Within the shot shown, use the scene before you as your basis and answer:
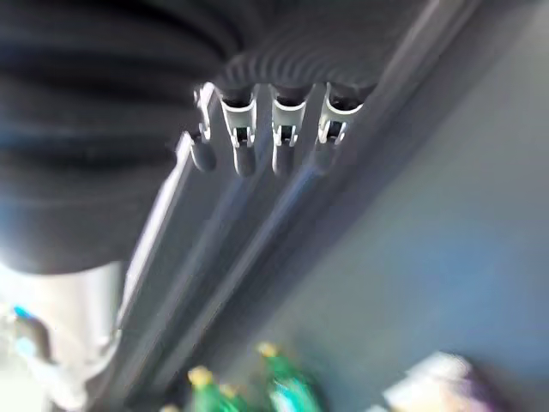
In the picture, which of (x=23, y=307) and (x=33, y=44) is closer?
(x=33, y=44)

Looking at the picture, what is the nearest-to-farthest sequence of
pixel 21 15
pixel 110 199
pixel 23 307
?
pixel 21 15 < pixel 110 199 < pixel 23 307

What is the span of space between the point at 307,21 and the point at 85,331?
6.51 inches

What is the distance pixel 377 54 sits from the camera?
71 millimetres

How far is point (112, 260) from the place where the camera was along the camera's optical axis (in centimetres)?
7.8

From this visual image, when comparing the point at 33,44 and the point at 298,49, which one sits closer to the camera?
the point at 33,44

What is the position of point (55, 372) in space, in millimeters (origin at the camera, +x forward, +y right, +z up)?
(186, -142, -106)

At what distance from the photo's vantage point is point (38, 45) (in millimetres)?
40

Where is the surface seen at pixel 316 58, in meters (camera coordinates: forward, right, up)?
(0.070, 0.014, 0.041)

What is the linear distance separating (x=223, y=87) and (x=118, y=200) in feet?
0.157

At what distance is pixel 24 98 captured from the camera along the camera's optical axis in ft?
0.142

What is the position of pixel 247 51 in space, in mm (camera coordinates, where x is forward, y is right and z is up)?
(65, -3, 40)

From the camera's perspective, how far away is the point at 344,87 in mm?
102

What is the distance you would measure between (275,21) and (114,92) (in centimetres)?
3.7

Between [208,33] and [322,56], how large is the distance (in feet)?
0.106

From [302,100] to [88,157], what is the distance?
10.7 cm

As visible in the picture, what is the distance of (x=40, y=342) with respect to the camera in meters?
0.162

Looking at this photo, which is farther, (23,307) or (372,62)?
(23,307)

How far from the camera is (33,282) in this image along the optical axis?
106 mm

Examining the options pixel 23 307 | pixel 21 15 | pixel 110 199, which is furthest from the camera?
pixel 23 307

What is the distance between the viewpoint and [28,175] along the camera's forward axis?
0.051m

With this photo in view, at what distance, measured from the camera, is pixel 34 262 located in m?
0.066
